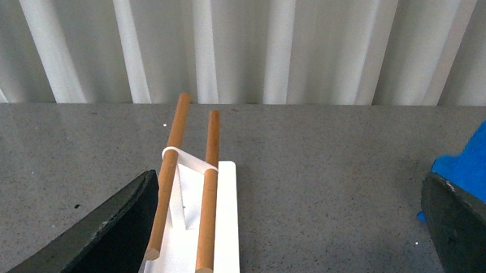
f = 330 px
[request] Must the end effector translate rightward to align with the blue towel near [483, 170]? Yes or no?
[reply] Yes
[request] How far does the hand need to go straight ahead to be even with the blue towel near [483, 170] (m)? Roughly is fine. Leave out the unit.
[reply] 0.20
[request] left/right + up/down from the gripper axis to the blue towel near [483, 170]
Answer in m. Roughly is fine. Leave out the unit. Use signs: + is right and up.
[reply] (0.25, -0.16)
